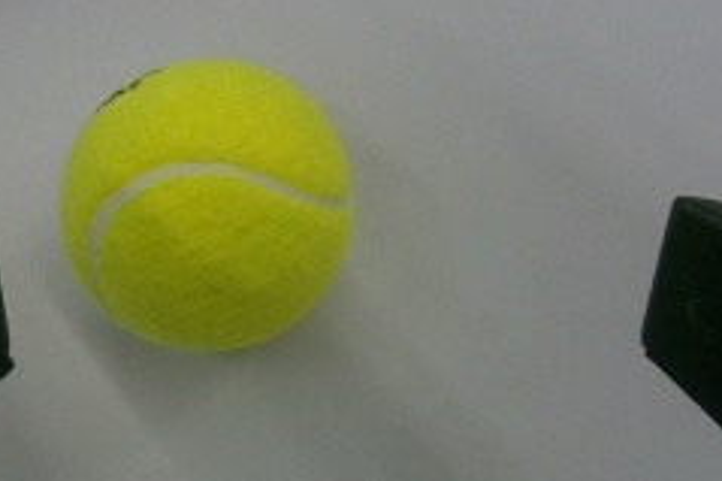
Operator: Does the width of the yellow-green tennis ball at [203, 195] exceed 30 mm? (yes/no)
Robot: yes
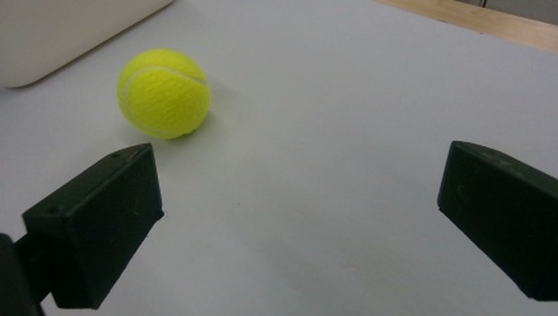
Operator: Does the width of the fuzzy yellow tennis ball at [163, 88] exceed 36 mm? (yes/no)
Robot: yes
